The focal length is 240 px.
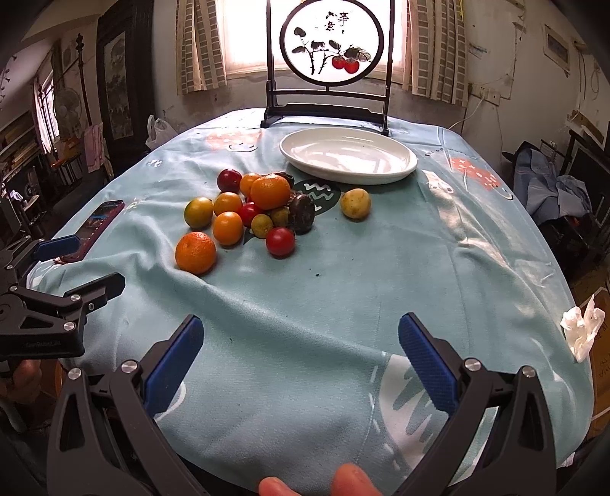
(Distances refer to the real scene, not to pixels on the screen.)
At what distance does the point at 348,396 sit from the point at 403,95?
1.324 meters

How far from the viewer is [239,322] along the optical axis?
0.551 feet

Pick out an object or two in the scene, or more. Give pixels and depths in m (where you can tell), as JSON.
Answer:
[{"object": "crumpled tissue", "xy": [581, 330]}, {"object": "yellow fruit", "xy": [355, 203], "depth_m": 0.274}]

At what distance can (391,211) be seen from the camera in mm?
301

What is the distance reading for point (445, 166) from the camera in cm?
40.5

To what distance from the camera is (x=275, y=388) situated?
137 millimetres

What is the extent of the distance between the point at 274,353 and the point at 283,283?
75 mm

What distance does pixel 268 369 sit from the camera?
0.147 metres

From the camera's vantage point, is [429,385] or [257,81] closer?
[429,385]

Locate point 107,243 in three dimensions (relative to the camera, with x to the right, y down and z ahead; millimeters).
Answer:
(-298, -8, 268)

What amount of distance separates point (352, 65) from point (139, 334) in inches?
28.01

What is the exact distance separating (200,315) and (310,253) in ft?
0.419

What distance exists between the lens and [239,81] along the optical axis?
1102 mm

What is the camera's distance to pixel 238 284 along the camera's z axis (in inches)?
8.53

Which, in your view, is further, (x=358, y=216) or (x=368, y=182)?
(x=368, y=182)

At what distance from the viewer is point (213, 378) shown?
0.141m

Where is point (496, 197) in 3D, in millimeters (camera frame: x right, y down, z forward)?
(383, -102, 334)

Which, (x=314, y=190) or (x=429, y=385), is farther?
(x=314, y=190)
